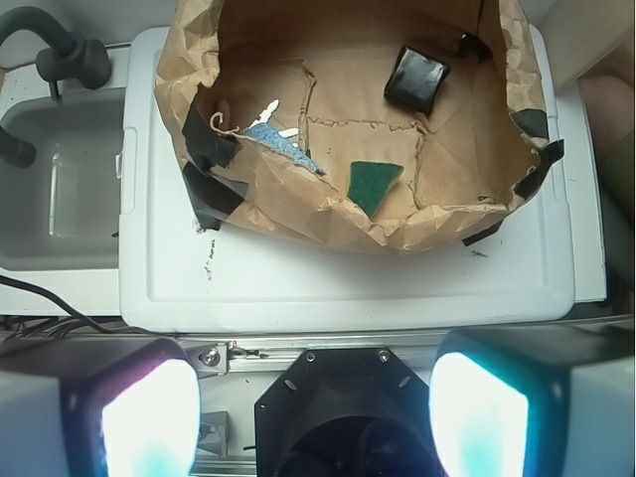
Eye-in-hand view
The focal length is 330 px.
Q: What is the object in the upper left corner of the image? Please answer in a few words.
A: A dark grey faucet
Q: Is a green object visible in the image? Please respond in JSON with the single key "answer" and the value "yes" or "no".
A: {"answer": "yes"}
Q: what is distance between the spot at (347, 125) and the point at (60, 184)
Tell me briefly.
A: Best guess: 0.296 metres.
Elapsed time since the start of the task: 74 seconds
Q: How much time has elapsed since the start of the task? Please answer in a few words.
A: 74 seconds
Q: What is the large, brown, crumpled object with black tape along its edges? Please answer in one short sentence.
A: It is an open paper bag.
